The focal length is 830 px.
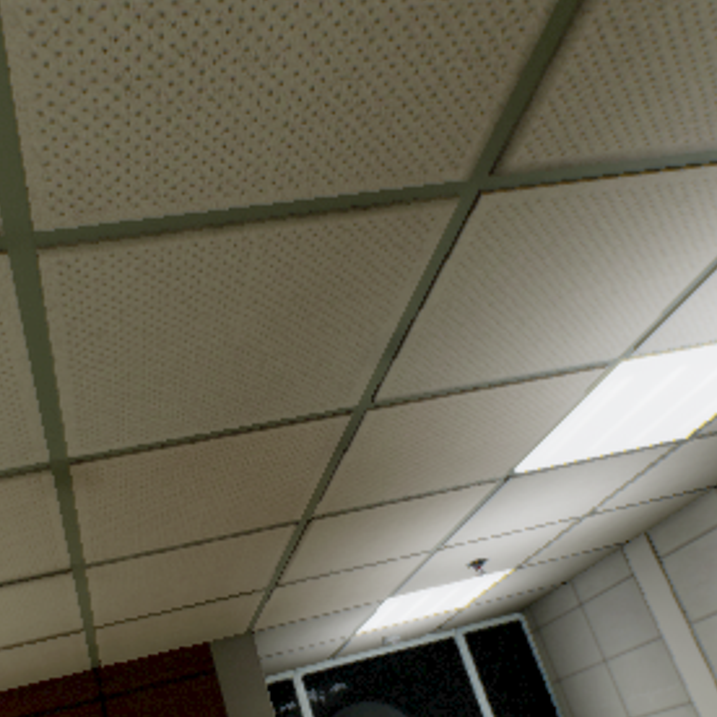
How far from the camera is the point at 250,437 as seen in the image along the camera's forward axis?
8.90ft

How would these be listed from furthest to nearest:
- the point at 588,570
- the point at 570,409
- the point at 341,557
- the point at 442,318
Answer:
the point at 588,570 → the point at 341,557 → the point at 570,409 → the point at 442,318

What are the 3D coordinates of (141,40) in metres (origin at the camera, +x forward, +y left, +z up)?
(1.37, 0.35, 0.49)

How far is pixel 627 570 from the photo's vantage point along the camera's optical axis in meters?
6.44

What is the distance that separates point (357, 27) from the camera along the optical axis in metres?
1.51

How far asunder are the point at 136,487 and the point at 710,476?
12.4 feet

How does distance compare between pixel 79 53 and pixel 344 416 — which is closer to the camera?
pixel 79 53

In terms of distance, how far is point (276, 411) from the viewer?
8.58 ft

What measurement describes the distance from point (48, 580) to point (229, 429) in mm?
1265

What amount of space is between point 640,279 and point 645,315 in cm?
27

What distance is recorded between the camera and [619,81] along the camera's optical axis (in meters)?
1.88

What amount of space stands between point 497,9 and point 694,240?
48.6 inches

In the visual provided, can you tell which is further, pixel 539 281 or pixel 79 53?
pixel 539 281

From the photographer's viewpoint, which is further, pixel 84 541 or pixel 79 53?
pixel 84 541

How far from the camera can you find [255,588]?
4325mm

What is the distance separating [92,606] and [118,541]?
83cm

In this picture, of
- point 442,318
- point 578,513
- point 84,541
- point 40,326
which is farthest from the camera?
point 578,513

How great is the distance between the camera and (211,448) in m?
2.68

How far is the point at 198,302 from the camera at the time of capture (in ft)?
6.54

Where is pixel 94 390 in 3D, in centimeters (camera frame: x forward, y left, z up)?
(216, 71, -9)

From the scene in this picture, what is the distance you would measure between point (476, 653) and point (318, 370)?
592cm

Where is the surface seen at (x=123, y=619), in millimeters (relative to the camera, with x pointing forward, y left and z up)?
(4068, 1232, -1371)

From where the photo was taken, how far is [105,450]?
2.45 m
